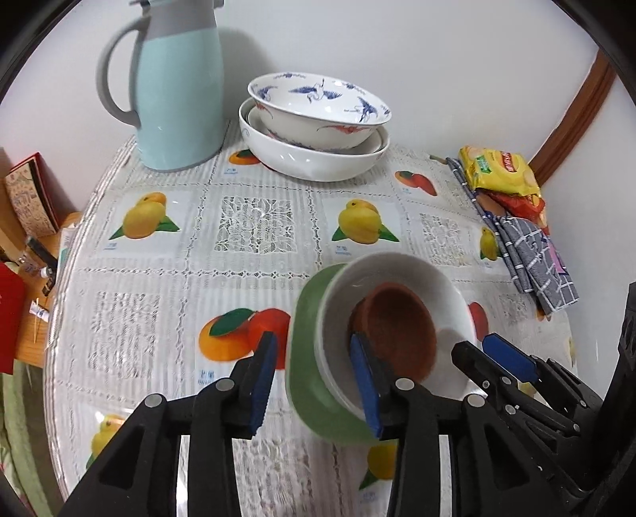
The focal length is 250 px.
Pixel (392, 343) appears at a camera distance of 0.147 meters.
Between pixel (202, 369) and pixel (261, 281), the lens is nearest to pixel (202, 369).
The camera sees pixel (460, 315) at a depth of 0.163 meters.
